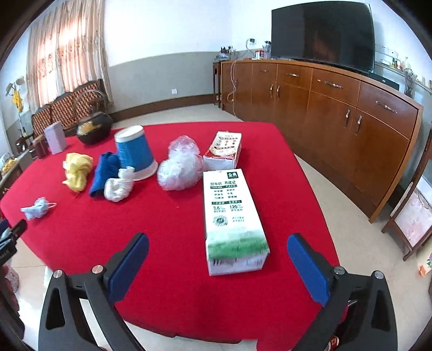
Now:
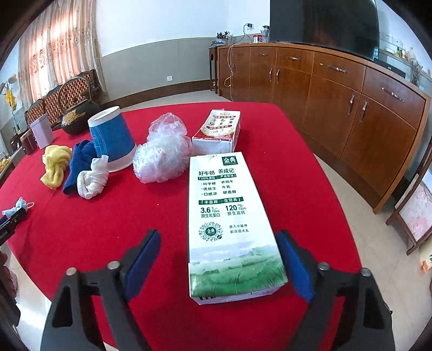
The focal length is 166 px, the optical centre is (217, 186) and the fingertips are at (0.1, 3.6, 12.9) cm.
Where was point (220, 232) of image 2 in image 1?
[226, 221]
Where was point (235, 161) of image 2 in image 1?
[236, 175]
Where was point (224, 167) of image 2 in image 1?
[229, 179]
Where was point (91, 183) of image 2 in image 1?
[119, 188]
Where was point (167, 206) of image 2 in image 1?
[185, 207]
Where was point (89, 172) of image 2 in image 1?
[117, 180]
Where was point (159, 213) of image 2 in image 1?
[179, 213]
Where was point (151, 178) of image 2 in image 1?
[173, 186]
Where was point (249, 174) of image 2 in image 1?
[246, 185]
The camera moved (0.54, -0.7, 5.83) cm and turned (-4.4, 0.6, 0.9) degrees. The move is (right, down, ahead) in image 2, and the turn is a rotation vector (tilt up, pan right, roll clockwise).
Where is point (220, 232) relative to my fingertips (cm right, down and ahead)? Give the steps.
Match in image 1: (226, 221)
Lens distortion: small
Corrected for the turn = (226, 221) rotated by (4.4, -0.6, -0.9) degrees = (225, 208)
Shift in y = 208 - 232 = -24 px
Pixels from centre = 208 - 186 = 22 px
Depth = (focal length * move down - pixels from centre * move ahead) / shift = (166 * (-0.7) - 22 * 5.83) / (-24) = (-116.2 - 128.26) / (-24) = -244.46 / (-24) = 10.2 cm
Right of the camera = (x - centre x) * depth / focal length = (220 - 217) * 10.2 / 166 = 0.2 cm
Down from the camera = (y - centre y) * depth / focal length = (232 - 186) * 10.2 / 166 = 2.8 cm
From the fingertips = (right, down, depth) - fingertips = (0.2, 2.8, 10.2) - (0.1, 3.6, 12.9) = (0.1, -0.8, -2.7) cm
Between the fingers? maybe
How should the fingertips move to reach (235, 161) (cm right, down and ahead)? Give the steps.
Match in image 1: (236, 175)
Lens distortion: small
Corrected for the turn = (236, 175) rotated by (4.4, -0.6, -0.9) degrees = (234, 162)
Shift in x = 234 - 235 = -1 px, too small to triangulate
Depth ≈ 15.3 cm
Right of the camera = (x - centre x) * depth / focal length = (235 - 217) * 15.3 / 166 = 1.7 cm
Down from the camera = (y - centre y) * depth / focal length = (161 - 186) * 15.3 / 166 = -2.3 cm
From the fingertips = (right, down, depth) - fingertips = (1.7, -2.3, 15.3) - (0.1, 3.6, 12.9) = (1.6, -5.9, 2.4) cm
Between the fingers? no
